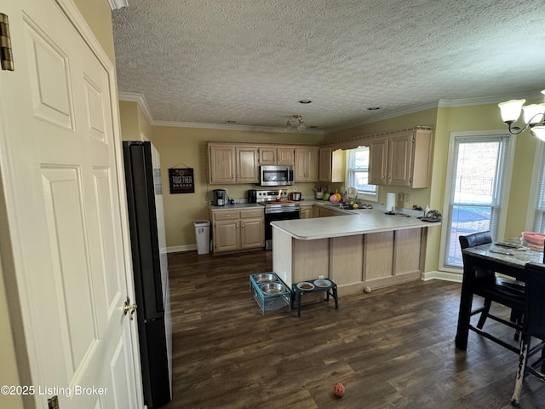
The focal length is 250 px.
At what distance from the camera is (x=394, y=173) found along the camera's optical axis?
147 inches

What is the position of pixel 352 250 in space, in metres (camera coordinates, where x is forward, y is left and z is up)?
(3.25, -1.05, -0.61)

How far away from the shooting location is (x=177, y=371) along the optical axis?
6.63 ft

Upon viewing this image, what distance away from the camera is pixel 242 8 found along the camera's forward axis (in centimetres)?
144

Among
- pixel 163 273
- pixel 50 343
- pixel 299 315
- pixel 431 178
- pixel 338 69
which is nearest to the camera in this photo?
pixel 50 343

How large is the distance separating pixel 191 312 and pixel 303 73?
2841 mm

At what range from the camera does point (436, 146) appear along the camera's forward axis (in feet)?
11.4

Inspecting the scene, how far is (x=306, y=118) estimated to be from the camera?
174 inches

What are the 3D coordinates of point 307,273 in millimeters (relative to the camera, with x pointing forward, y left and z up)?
(3064, -436, -857)

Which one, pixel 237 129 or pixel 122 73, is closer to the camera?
pixel 122 73

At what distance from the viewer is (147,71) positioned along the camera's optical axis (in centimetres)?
230

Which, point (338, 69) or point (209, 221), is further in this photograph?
point (209, 221)

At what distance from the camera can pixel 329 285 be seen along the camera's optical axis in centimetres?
292

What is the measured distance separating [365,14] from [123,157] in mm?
1665

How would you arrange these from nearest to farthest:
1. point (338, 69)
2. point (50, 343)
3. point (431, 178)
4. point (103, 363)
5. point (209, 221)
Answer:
point (50, 343) < point (103, 363) < point (338, 69) < point (431, 178) < point (209, 221)

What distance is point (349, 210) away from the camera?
4.36 m

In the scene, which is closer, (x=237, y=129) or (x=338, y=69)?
(x=338, y=69)

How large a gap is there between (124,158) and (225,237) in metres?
3.41

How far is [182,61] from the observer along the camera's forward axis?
2.10 m

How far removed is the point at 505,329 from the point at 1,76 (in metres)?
3.85

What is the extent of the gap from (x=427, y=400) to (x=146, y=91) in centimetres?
387

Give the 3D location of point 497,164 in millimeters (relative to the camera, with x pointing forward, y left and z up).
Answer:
(3256, -2954, 531)

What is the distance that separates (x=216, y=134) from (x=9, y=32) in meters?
4.73
